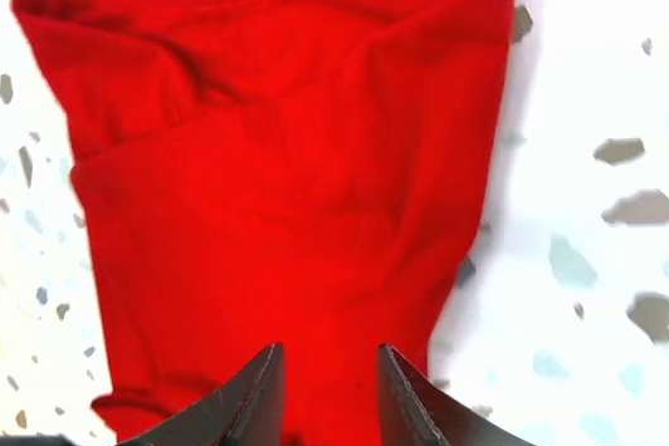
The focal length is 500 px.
> How far is the red cloth at pixel 282,143 laterally from where the fingertips are? (Unit: cm) Tell me briefly.
Best guess: 2.0 cm to the left.
> What distance is the red cloth at pixel 282,143 from the camera at? (Unit: cm) Answer in a sentence.
It's roughly 20.7 cm from the lens.
